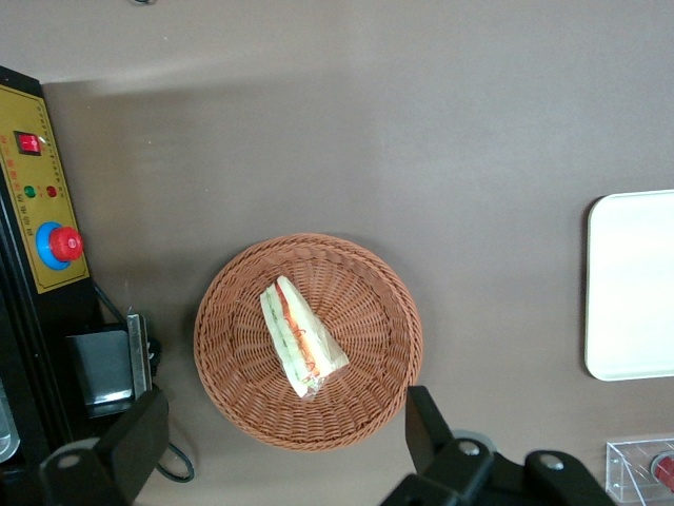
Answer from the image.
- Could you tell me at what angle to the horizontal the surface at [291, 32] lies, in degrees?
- 0 deg
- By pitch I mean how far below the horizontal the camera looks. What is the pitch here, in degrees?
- 81 deg
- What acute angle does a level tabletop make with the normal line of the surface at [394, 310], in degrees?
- 27 deg
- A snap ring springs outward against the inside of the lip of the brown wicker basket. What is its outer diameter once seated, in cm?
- 27cm
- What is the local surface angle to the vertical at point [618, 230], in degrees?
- 89 deg
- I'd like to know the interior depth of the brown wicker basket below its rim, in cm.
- 4cm
